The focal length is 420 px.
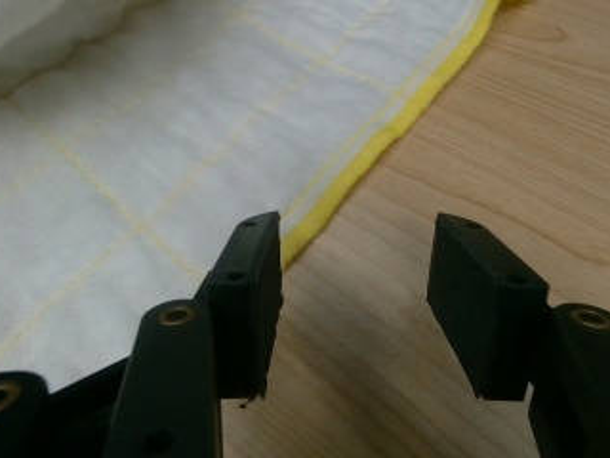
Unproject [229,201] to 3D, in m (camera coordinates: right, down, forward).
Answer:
(-0.025, -0.009, 0.139)

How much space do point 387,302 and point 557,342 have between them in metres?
0.060

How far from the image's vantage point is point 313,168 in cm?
14.3

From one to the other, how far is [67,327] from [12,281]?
0.088 feet

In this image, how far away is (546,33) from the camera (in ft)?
0.563

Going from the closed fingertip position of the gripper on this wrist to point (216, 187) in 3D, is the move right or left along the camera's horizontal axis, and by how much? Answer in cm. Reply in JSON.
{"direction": "left", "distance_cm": 4.2}

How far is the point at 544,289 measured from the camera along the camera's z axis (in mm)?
65

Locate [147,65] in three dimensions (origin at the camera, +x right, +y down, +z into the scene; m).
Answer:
(-0.066, -0.069, 0.175)

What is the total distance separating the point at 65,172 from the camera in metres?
0.150

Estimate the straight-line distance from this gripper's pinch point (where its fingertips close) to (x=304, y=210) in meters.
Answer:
0.029

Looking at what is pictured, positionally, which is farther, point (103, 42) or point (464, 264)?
point (103, 42)

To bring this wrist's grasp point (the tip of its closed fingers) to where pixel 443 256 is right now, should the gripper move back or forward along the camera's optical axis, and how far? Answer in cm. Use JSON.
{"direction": "back", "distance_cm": 2.5}

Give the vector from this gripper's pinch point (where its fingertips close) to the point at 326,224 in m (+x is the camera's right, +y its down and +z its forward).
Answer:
(-0.005, -0.008, 0.021)

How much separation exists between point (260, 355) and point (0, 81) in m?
0.179

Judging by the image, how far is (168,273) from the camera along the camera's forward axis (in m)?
0.127

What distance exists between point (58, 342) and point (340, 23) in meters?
0.161

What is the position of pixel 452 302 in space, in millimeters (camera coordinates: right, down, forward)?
(30, 15, 82)

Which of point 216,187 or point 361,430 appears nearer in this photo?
point 361,430

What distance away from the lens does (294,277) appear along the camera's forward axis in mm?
125

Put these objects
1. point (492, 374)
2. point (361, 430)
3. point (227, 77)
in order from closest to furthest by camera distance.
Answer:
1. point (492, 374)
2. point (361, 430)
3. point (227, 77)

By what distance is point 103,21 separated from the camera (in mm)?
188

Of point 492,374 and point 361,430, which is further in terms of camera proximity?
point 361,430

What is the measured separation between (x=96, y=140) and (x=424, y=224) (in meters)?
0.123

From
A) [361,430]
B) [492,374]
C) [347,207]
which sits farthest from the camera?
[347,207]

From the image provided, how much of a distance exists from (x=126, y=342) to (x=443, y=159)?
0.380 ft

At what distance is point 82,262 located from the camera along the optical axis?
13.1 centimetres

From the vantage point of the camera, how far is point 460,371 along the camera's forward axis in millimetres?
109
